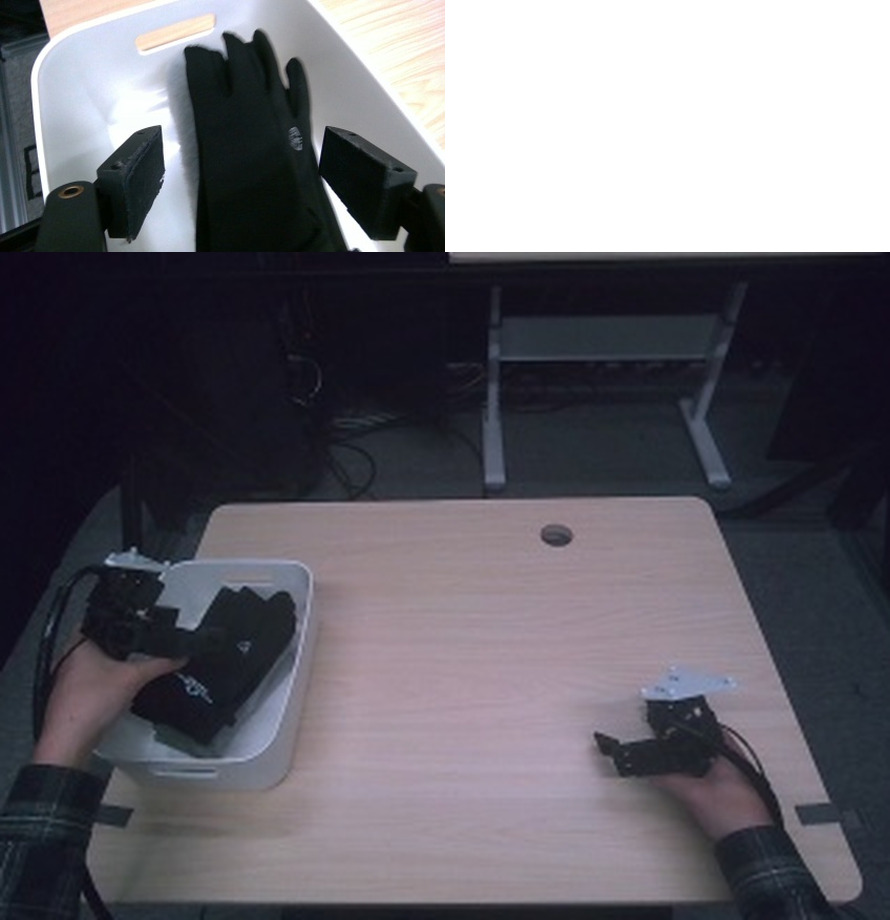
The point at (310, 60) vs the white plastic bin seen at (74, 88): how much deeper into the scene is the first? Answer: 1.2 inches farther.
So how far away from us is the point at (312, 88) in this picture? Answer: About 8.2 inches.
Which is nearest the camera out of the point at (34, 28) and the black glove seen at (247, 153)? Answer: That would be the black glove seen at (247, 153).
